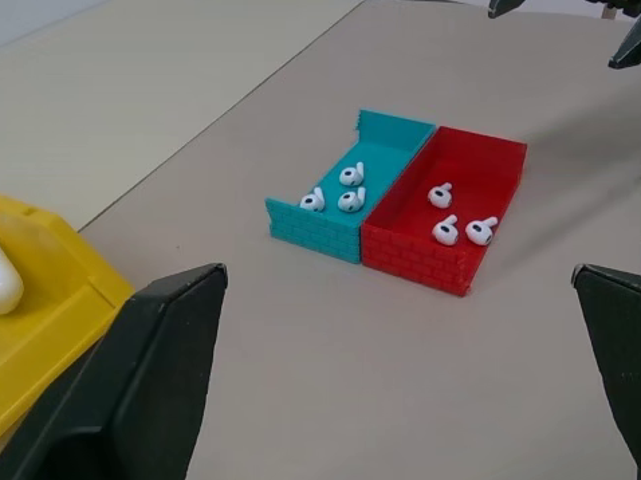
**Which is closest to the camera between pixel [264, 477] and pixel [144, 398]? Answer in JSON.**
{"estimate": "pixel [144, 398]"}

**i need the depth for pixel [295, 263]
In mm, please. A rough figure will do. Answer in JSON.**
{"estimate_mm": 349}

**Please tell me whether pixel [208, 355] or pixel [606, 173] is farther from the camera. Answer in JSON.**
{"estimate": "pixel [606, 173]"}

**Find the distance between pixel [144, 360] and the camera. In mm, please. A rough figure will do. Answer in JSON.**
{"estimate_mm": 67}

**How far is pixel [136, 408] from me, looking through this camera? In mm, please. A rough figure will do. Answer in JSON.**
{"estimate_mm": 64}

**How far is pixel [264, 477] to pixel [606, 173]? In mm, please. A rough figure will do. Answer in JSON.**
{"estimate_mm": 334}

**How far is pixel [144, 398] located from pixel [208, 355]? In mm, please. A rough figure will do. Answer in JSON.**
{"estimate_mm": 25}

